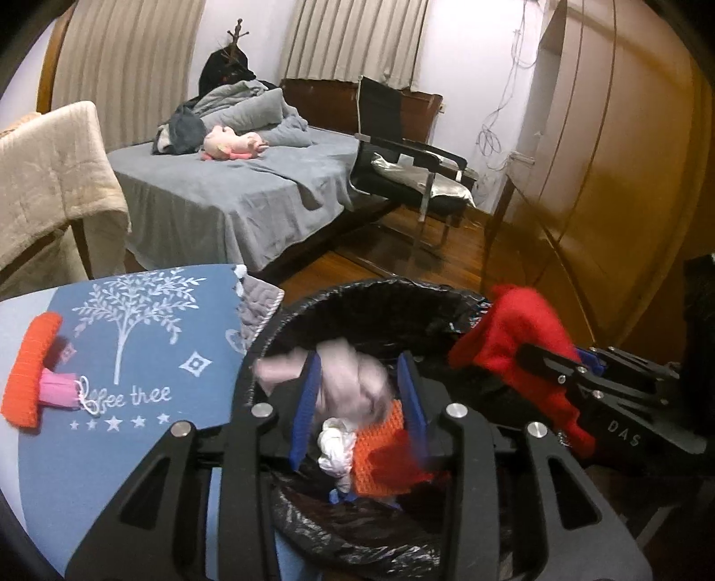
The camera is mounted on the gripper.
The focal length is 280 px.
The grey bed located at (232, 178) — depth?
=> 770 millimeters
Which is nearest the camera out of the pink plush toy located at (230, 145) and the black-lined trash bin located at (358, 295)?
=> the black-lined trash bin
What is the Euclidean distance between the pink plush toy located at (230, 145) and the black-lined trash bin located at (358, 295)?
=> 1023 millimeters
Pixel (267, 68) is how far from the camera?
=> 2238 millimeters
